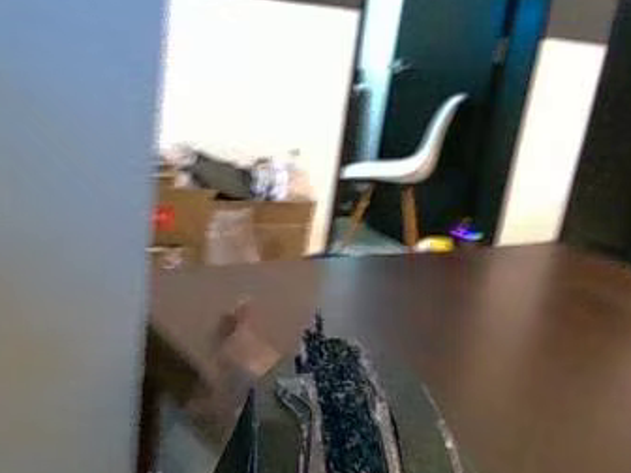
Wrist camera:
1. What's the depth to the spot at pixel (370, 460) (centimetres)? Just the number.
7.9
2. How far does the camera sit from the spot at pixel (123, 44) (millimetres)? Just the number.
486
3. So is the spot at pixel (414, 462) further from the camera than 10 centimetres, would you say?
nope
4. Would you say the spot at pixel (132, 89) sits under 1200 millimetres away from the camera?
yep
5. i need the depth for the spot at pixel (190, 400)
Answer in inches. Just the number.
19.9
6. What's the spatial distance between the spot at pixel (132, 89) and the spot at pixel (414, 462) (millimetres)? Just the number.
453
